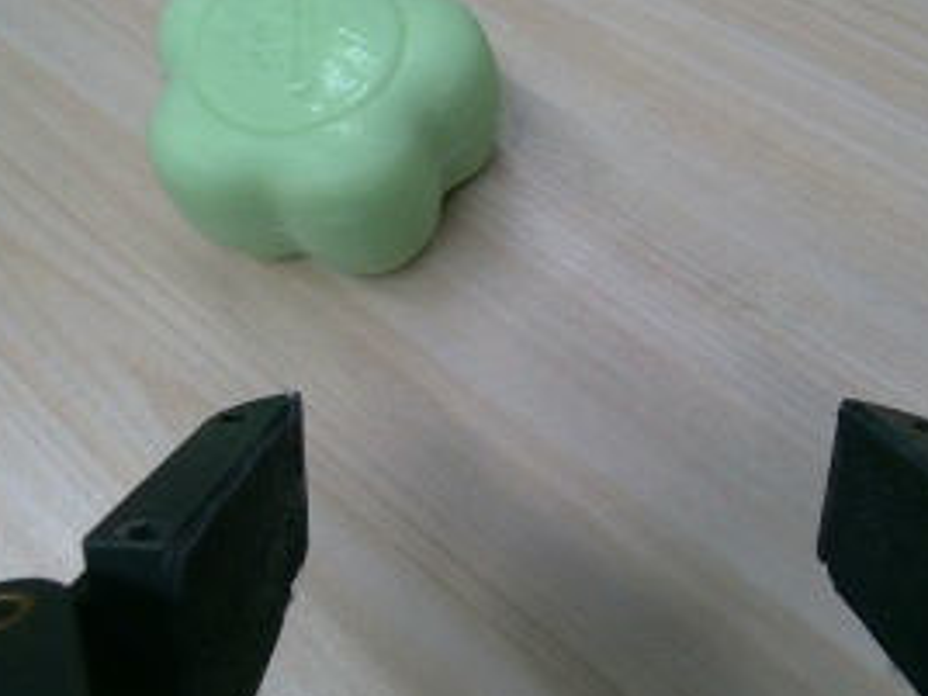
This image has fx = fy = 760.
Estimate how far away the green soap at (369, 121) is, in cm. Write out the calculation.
Physical size: about 6.1 cm
Edges: (154, 121), (496, 121)
Size in the image = 496 - 154 = 342 px
Distance from the camera = focal length * physical size / size in the image = 760 * 6.1 / 342 = 13.6 cm
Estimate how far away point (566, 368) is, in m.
0.147
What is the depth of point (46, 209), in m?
0.169
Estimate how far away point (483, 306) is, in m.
0.152
